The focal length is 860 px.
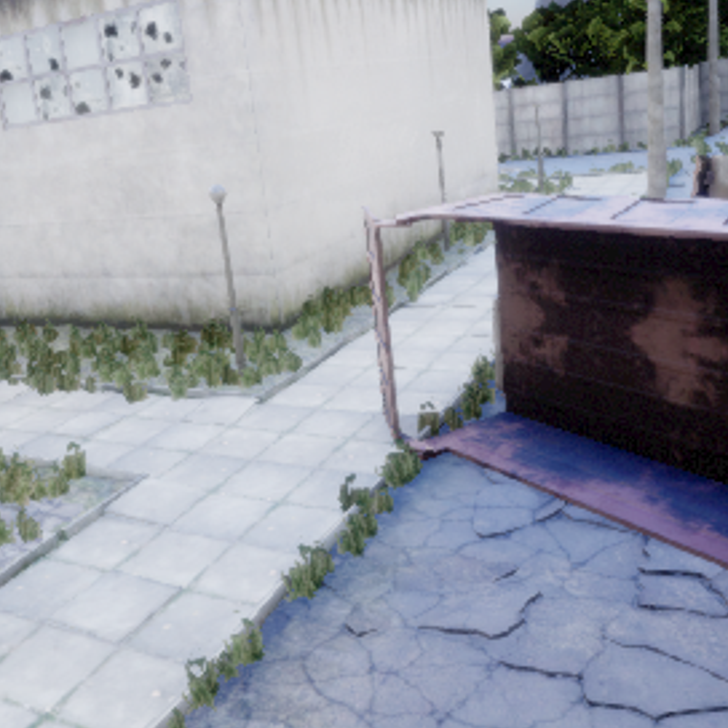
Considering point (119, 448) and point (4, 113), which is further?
point (4, 113)

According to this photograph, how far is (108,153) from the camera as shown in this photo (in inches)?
716

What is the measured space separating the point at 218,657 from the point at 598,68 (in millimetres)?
48309

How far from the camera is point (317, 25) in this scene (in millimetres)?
18702

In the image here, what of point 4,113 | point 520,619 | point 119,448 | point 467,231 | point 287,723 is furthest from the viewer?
point 467,231

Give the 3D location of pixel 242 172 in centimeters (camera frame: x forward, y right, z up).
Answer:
(1699, -252, 392)

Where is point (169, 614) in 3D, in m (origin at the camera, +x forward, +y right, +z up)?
(8.32, -1.93, -2.42)

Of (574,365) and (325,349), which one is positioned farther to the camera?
(325,349)

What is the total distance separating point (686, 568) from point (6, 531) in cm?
726

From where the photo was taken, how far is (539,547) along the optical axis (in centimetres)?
910

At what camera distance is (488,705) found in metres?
6.94

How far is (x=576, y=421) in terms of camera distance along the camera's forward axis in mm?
11333

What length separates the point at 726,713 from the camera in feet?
22.2

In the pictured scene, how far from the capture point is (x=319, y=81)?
62.1 ft

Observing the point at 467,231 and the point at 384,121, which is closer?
the point at 384,121

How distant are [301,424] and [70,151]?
994 centimetres

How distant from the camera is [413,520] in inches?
386

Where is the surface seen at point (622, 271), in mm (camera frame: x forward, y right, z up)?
(10133, 2837, 1084)

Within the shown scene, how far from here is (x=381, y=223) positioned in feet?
34.5

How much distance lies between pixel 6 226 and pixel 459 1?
627 inches

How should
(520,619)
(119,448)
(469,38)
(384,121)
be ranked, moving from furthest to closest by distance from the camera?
(469,38)
(384,121)
(119,448)
(520,619)

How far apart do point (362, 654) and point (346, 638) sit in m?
0.27

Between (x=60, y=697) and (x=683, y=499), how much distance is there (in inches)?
256
